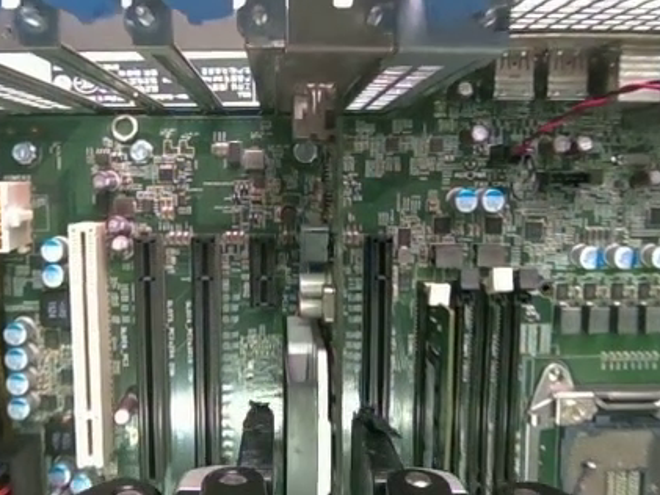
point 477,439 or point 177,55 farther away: point 477,439
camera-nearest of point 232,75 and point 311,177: point 232,75
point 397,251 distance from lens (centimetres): 23
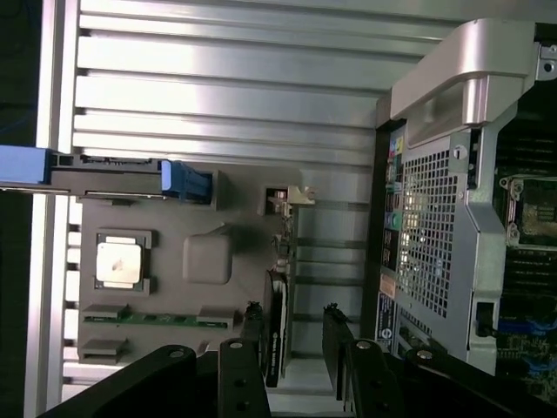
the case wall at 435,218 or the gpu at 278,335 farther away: gpu
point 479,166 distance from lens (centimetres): 20
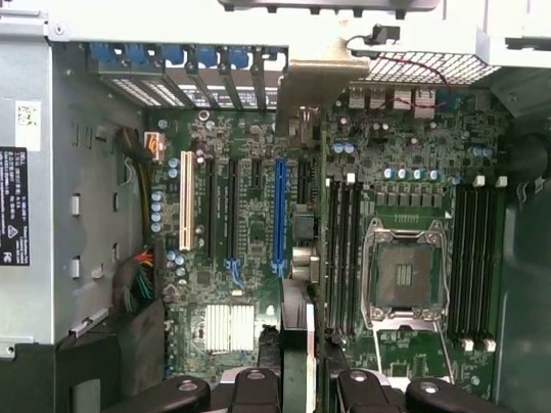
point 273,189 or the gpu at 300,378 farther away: point 273,189
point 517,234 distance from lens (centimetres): 35
